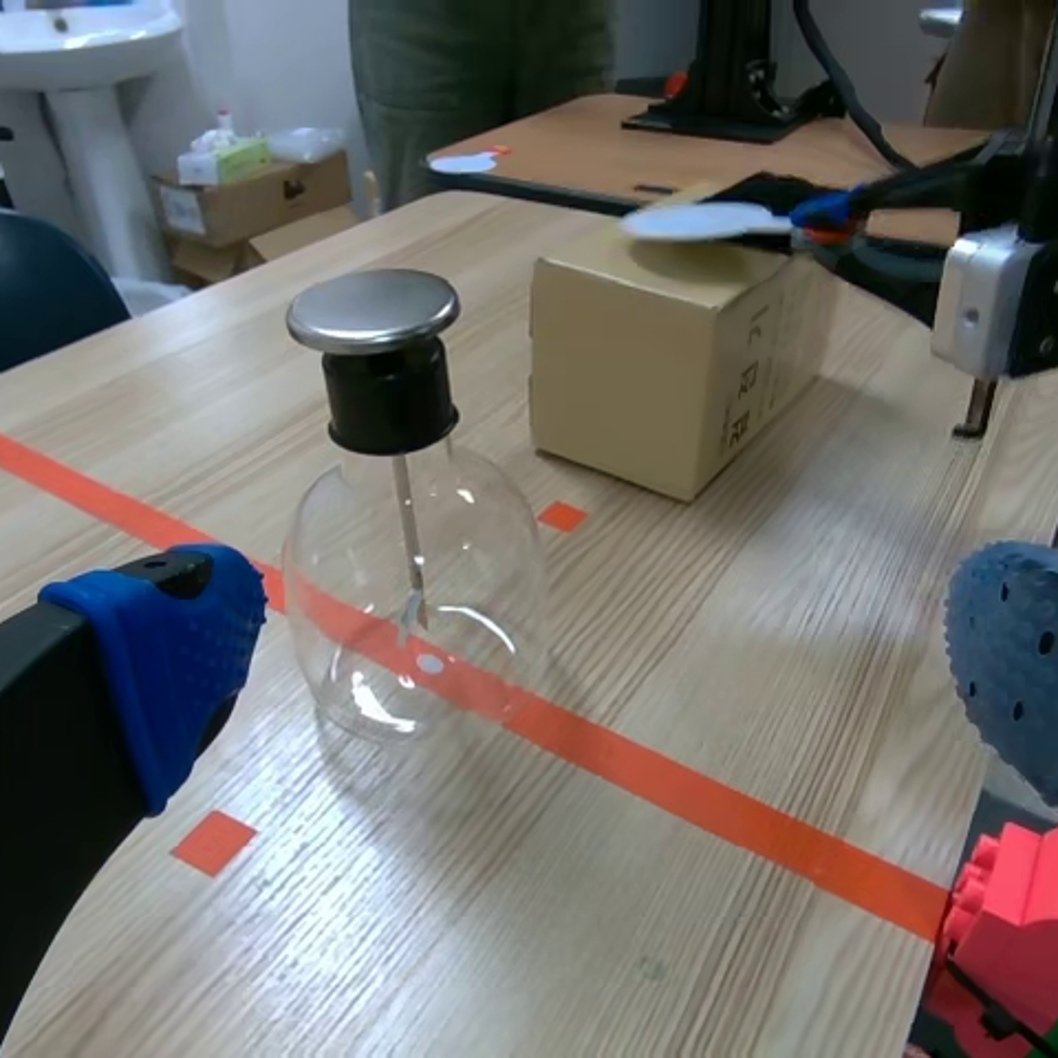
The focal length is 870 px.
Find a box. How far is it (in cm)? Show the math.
Location: (671, 347)
Endpoints: (646, 486), (692, 245)
Span in pixels = √((692 − 646)² + (486 − 245)²) = 245 px
Physical span ≈ 11.7 cm
Distance from the camera = focal length × physical span ÷ span in pixels = 870 × 11.7 ÷ 245 = 41.5 cm
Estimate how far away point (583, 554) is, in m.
0.40
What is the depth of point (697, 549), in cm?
40.3
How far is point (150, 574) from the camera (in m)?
0.09
